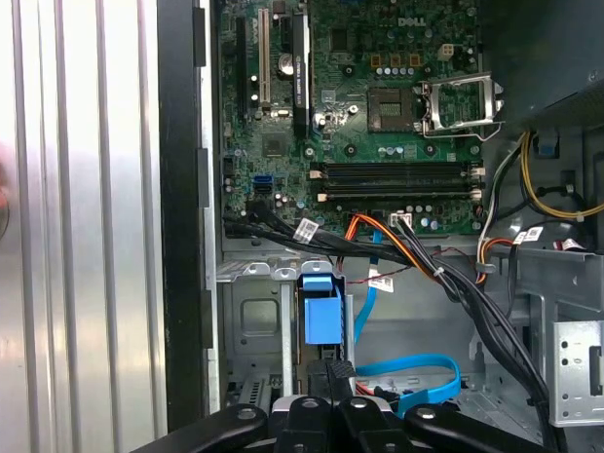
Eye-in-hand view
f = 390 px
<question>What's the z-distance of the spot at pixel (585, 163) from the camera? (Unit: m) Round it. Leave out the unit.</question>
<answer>0.38</answer>
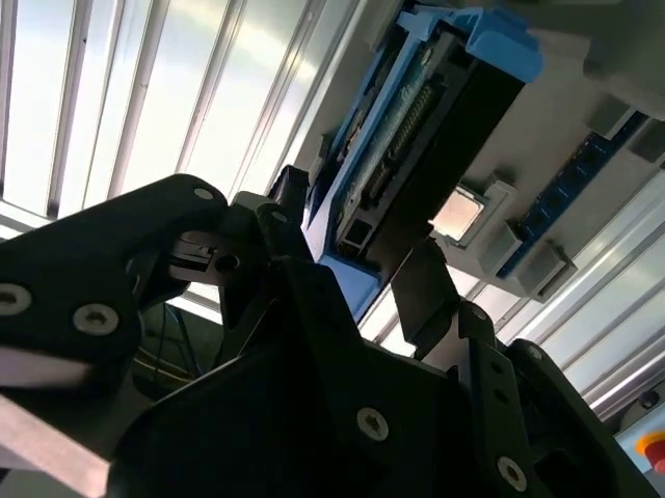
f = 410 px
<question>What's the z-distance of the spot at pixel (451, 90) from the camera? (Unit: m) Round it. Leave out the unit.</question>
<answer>0.10</answer>
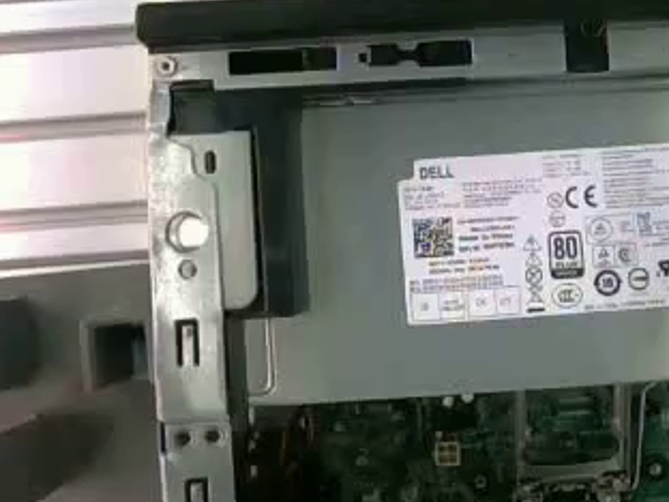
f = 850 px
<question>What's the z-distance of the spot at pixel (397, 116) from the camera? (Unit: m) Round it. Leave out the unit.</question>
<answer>0.22</answer>
